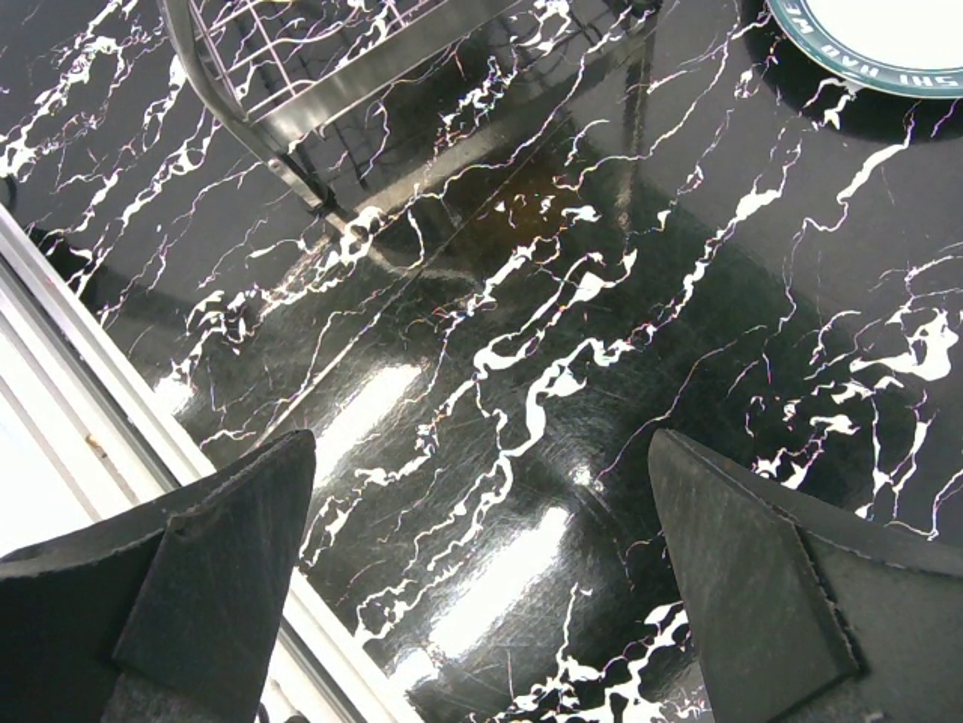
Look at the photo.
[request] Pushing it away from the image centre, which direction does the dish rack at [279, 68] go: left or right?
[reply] left
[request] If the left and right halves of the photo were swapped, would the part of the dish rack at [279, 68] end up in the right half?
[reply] yes
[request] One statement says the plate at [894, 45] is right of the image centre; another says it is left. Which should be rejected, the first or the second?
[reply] the second
